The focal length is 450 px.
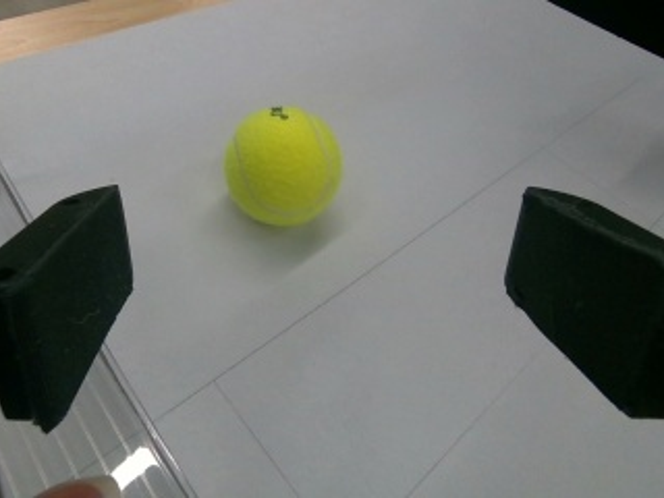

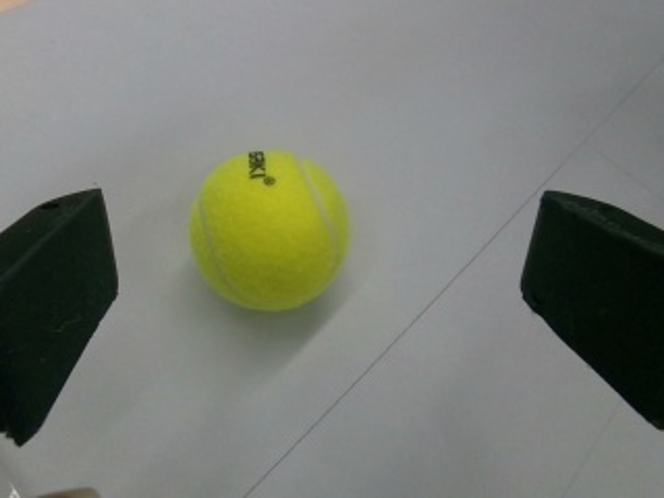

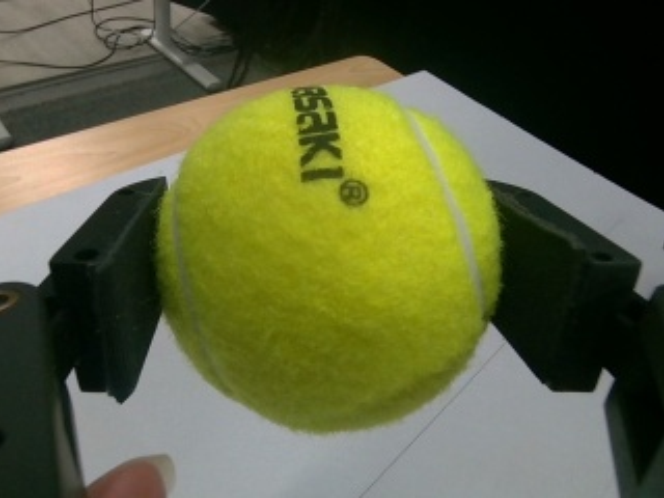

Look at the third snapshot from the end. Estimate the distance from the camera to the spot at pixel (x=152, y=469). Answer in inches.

7.1 inches

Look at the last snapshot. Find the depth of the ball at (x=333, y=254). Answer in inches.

2.9 inches

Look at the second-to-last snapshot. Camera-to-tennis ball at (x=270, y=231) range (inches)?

6.2 inches

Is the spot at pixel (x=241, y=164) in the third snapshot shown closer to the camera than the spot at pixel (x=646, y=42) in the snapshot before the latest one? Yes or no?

yes

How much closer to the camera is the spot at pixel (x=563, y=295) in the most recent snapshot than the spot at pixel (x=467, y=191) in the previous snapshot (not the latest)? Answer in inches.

7.0 inches

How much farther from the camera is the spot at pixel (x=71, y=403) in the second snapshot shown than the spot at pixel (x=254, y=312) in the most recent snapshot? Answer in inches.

3.7 inches

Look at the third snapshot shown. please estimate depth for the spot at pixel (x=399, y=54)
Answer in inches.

54.0 inches

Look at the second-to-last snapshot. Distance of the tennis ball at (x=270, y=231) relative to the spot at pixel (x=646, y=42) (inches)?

14.4 inches

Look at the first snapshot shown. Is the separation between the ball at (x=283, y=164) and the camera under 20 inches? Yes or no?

yes

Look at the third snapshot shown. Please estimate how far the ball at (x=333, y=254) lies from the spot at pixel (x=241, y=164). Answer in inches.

0.9 inches

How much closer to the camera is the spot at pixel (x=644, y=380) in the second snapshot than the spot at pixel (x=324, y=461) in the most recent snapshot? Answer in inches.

6.9 inches

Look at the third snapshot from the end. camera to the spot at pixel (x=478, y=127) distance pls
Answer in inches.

14.6 inches

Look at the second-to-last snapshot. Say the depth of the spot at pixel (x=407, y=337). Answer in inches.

8.5 inches

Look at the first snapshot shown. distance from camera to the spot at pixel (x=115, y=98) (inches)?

12.3 inches

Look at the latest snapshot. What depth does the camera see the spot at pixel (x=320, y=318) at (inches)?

2.9 inches

